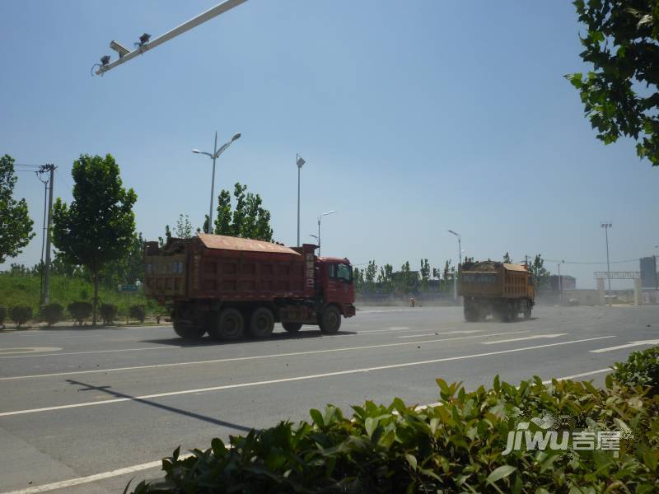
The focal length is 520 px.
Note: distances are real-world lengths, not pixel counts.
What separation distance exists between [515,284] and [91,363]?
24830 millimetres

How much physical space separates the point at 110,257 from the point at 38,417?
68.5 feet

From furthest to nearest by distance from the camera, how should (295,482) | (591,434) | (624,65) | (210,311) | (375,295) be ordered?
(375,295), (210,311), (624,65), (591,434), (295,482)

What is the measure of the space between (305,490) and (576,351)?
14009 millimetres

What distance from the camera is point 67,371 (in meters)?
10.4

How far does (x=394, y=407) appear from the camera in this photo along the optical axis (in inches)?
108

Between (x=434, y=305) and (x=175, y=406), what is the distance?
64.0 metres

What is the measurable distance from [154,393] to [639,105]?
24.3ft

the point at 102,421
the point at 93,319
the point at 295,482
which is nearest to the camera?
the point at 295,482

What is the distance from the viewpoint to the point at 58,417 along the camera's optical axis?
658cm

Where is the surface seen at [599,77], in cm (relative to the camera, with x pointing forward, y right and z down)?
(444, 229, -144)

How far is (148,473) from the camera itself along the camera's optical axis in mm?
4594

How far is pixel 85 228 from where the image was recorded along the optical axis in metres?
25.3

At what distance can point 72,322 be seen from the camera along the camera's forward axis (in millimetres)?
26891

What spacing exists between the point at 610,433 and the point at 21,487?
4.42 m

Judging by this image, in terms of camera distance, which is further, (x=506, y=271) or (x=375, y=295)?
(x=375, y=295)

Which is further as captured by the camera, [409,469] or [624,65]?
[624,65]

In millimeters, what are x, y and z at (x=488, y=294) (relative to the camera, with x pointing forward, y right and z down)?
(29125, 8828, 2637)

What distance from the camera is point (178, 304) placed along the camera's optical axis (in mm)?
17703

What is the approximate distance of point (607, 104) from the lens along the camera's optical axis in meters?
4.46

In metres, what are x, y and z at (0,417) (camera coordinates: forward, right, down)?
(6.62, -4.17, 2.15)

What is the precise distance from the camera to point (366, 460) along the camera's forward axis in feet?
7.50

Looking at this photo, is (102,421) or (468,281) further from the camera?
(468,281)
